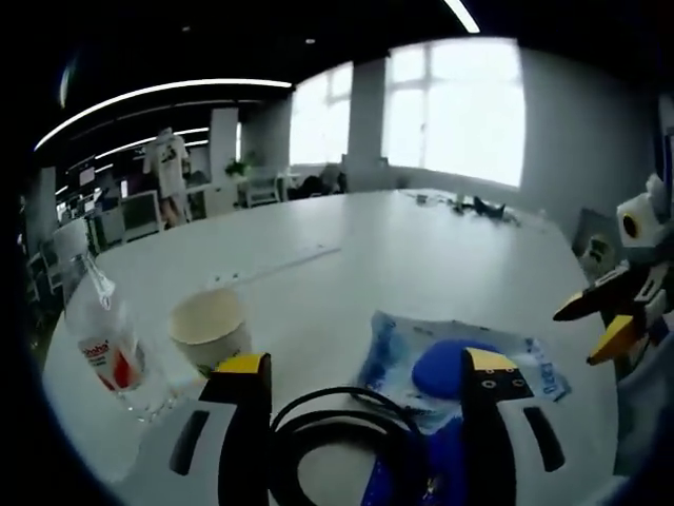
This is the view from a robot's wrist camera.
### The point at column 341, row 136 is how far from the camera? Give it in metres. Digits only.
2.995

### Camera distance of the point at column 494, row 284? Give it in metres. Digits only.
0.356

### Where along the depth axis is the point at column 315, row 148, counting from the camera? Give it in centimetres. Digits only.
341.7

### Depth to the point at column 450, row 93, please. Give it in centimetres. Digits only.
178.0

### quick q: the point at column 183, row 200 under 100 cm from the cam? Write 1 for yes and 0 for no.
0

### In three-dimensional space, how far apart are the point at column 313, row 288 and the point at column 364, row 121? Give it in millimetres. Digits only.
2994

